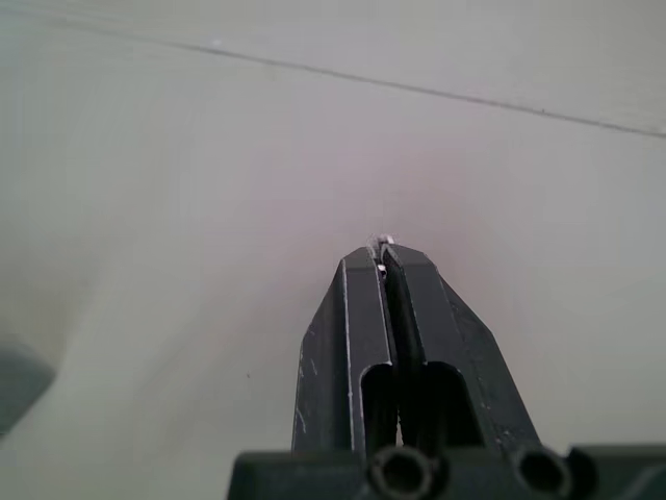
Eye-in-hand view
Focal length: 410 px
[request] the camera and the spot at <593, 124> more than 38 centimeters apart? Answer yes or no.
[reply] no
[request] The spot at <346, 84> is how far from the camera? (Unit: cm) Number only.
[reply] 18.8
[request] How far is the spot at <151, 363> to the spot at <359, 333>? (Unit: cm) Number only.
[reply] 8.1
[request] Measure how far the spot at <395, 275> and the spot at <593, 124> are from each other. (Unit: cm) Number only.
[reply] 12.8
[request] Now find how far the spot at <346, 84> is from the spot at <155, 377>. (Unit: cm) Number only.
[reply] 14.5
